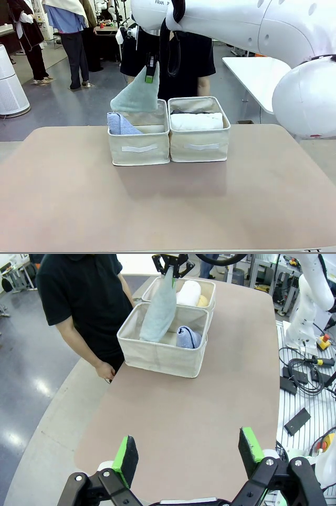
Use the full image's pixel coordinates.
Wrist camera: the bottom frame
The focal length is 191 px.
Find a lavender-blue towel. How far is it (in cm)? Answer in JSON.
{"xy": [188, 337], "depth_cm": 54.7}
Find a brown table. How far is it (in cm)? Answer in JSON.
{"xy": [210, 412], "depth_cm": 59.1}
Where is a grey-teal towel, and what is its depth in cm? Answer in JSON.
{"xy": [160, 309], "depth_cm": 55.3}
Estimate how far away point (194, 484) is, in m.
0.47
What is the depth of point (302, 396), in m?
0.75
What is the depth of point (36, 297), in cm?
297.9
